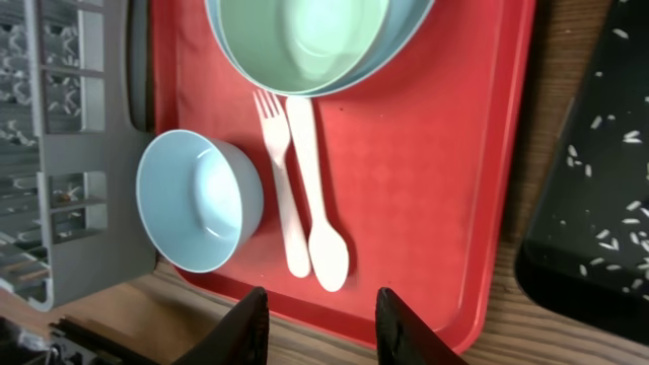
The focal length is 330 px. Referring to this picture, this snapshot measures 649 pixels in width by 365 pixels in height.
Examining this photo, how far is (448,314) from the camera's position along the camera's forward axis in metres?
0.237

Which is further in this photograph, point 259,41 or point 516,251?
point 259,41

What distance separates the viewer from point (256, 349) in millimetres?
80

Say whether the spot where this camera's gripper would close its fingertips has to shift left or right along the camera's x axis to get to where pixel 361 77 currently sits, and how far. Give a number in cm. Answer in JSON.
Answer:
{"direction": "right", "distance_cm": 2.5}

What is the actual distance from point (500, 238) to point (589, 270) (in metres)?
0.050

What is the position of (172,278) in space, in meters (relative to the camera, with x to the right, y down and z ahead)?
(-0.166, 0.108, 0.366)

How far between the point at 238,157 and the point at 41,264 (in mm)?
274

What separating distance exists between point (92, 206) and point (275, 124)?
189 mm

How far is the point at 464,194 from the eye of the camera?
0.220m

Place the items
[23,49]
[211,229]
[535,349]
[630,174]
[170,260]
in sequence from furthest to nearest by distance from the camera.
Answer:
[23,49] > [211,229] > [170,260] > [535,349] > [630,174]

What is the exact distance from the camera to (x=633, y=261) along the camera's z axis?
0.186m

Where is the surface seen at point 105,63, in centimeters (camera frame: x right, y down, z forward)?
(-18.6, -10.2, 28.1)

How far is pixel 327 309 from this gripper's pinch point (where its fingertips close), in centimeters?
20.0

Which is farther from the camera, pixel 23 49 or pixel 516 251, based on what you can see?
pixel 23 49

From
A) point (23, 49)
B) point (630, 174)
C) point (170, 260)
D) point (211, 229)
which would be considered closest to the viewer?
point (630, 174)

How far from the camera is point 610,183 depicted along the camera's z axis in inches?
7.29

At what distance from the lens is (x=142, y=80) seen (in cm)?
31.5

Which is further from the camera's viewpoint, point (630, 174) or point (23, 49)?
point (23, 49)

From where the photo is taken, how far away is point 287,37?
0.248 metres

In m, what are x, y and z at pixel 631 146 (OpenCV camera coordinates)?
(0.170, -0.019, 0.179)

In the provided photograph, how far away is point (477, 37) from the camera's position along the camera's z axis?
0.665 ft

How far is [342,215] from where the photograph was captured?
0.261 metres

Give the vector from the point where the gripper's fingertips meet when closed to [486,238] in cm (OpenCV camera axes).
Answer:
(10.6, 0.2, 11.4)

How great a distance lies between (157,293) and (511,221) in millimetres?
372

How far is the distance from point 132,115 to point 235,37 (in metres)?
0.156

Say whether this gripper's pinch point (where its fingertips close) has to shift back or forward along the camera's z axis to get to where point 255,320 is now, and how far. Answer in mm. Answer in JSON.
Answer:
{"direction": "back", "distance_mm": 19}

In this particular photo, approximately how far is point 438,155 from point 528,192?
0.194 ft
